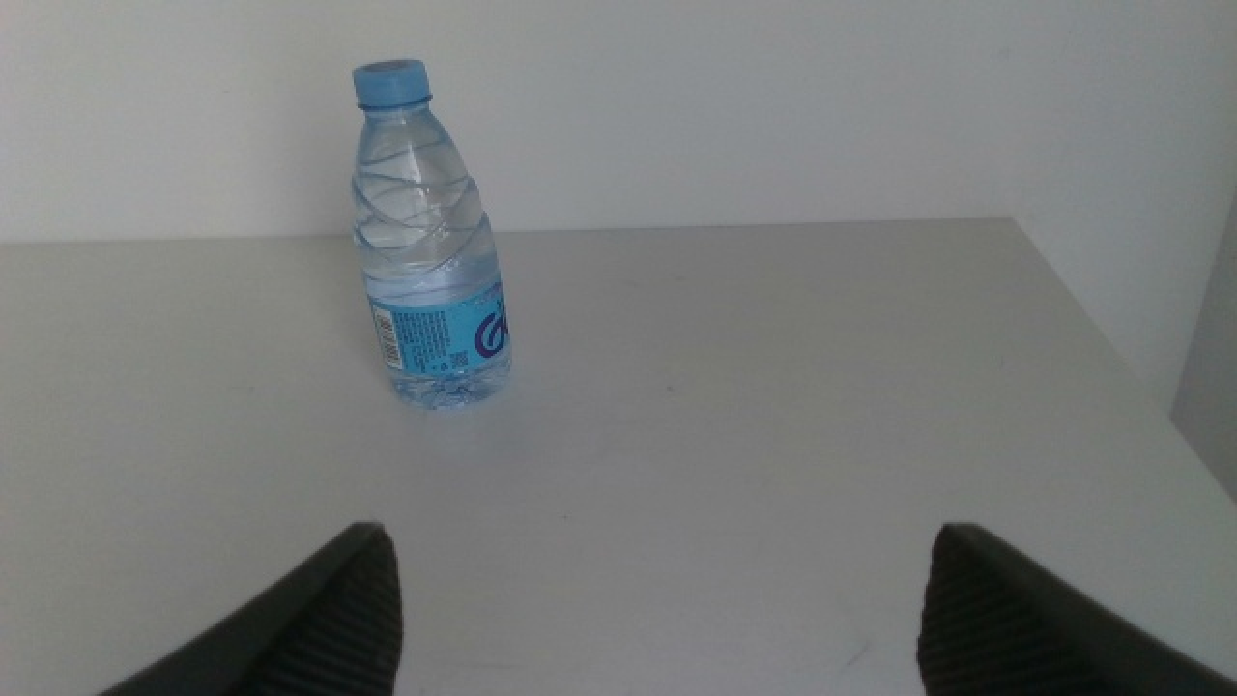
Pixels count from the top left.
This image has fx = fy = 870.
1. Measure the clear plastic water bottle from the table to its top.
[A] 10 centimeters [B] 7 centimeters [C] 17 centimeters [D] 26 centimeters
C
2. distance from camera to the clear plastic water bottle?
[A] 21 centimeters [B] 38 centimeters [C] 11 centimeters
B
